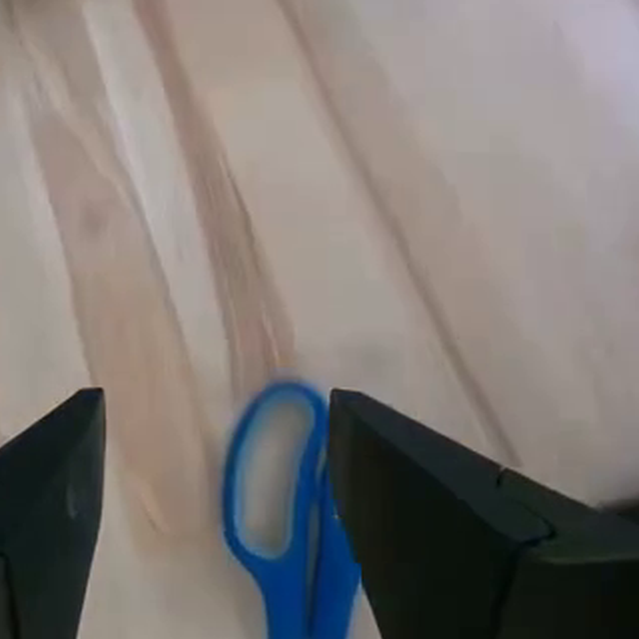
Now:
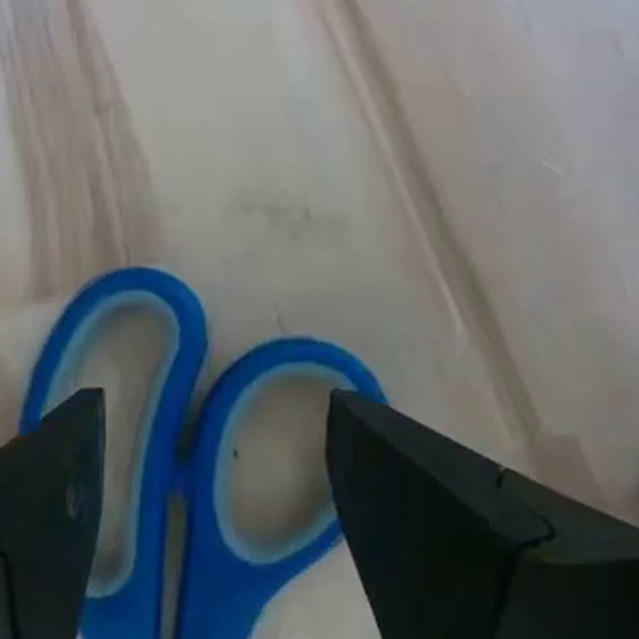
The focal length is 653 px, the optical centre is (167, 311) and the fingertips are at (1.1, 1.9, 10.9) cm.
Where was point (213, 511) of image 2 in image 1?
[333, 517]
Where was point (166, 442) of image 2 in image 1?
[307, 477]
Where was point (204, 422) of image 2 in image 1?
[329, 464]
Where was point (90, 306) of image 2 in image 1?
[263, 403]
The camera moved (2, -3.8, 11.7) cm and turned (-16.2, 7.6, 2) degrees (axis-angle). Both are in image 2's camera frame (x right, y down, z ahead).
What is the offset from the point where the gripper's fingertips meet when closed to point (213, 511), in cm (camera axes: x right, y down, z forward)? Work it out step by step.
Same point in image 1: (333, 517)
Lens distortion: small
Corrected for the turn = (333, 517) rotated by (16.2, -7.6, -2) degrees = (241, 319)
Disparity in y = 319 - 511 = -192 px
Pixels from centre = 319 - 311 = 8 px
Depth = (focal length * move down - pixels from centre * move ahead) / disparity = (653 * (-3.8) - 8 * 11.7) / (-192) = (-2481.4 - 93.6) / (-192) = -2575 / (-192) = 13.4 cm
Right of the camera = (x - centre x) * depth / focal length = (213 - 167) * 13.4 / 653 = 0.9 cm
Down from the camera = (y - centre y) * depth / focal length = (511 - 311) * 13.4 / 653 = 4.1 cm
From the fingertips = (right, down, depth) - fingertips = (0.9, 4.1, 13.4) - (1.1, 1.9, 10.9) = (-0.2, 2.2, 2.5) cm
Is that point where the fingertips would close? no
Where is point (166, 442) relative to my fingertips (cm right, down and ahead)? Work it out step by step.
Same point in image 1: (307, 477)
Lens distortion: small
Corrected for the turn = (307, 477) rotated by (16.2, -7.6, -2) degrees = (217, 284)
Disparity in y = 284 - 442 = -158 px
Pixels from centre = 284 - 311 = -27 px
Depth = (focal length * move down - pixels from centre * move ahead) / disparity = (653 * (-3.8) - (-27) * 11.7) / (-158) = (-2481.4 - (-315.9)) / (-158) = -2165.5 / (-158) = 13.7 cm
Right of the camera = (x - centre x) * depth / focal length = (166 - 167) * 13.7 / 653 = 0.0 cm
Down from the camera = (y - centre y) * depth / focal length = (442 - 311) * 13.7 / 653 = 2.7 cm
From the fingertips = (right, down, depth) - fingertips = (0.0, 2.7, 13.7) - (1.1, 1.9, 10.9) = (-1.1, 0.8, 2.8) cm
Is that point where the fingertips would close? no
